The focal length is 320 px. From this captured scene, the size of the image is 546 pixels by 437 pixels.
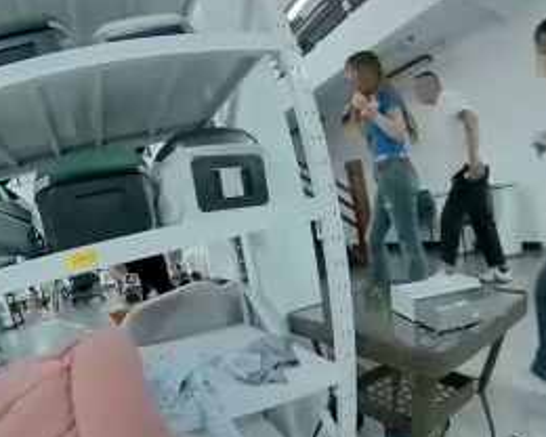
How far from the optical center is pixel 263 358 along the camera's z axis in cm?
74.7

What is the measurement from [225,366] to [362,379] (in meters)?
0.748

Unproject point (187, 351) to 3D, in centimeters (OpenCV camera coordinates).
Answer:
(-28.2, 46.9, 103.3)

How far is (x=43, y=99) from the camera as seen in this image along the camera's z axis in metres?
0.657

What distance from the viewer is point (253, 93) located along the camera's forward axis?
1.285 m

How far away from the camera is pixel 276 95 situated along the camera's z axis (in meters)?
1.330

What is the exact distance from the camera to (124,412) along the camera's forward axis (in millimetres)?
382

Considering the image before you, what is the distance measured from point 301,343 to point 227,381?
52.2cm

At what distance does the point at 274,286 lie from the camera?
4.171 feet

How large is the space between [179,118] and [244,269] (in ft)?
2.159

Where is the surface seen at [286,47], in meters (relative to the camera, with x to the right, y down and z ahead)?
(0.055, -0.431, 0.834)

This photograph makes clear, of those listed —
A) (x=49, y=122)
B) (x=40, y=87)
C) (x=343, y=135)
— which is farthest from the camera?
(x=343, y=135)

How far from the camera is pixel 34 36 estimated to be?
629 millimetres

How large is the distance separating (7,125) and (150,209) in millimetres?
477

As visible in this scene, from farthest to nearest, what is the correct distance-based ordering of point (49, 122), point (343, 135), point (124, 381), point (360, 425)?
point (343, 135), point (360, 425), point (49, 122), point (124, 381)

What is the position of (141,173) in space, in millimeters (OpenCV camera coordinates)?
(-306, -121, 740)

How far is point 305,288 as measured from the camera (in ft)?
4.280

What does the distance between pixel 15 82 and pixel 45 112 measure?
224 millimetres

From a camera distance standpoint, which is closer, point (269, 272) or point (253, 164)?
point (253, 164)

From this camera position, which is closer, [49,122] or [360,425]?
[49,122]

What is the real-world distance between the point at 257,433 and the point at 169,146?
1019 mm

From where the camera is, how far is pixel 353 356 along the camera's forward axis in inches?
32.50
